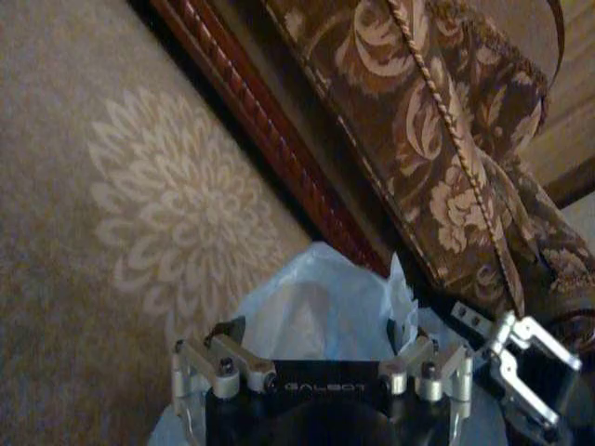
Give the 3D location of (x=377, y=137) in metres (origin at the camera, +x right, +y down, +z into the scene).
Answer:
(0.149, -0.131, 0.592)

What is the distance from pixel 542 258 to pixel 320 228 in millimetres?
834

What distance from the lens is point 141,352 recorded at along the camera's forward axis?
0.393 metres

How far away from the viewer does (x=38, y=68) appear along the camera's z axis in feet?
1.363

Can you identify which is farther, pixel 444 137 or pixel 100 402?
pixel 444 137

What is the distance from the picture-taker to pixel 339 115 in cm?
57.3

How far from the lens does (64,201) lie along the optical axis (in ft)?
1.252

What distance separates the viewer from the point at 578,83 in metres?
2.116

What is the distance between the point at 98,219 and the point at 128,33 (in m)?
0.333

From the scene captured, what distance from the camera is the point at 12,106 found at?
1.217 ft

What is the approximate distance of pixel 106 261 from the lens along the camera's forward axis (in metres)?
0.397

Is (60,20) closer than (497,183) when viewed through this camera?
Yes

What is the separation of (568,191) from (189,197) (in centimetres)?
298.9

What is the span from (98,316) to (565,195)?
10.295 feet

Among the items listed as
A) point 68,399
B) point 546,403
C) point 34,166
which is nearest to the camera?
point 546,403

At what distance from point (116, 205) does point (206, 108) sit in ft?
1.099

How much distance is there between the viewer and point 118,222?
0.432m

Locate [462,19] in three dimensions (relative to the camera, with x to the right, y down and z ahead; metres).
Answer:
(0.598, -0.579, 1.119)

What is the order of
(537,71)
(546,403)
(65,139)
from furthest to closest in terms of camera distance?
(537,71)
(65,139)
(546,403)

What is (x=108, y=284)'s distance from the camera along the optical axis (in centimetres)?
38.9

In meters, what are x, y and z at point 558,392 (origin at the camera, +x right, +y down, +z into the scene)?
(0.175, 0.085, 0.206)

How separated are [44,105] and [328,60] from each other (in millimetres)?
420

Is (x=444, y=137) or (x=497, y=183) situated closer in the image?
(x=444, y=137)
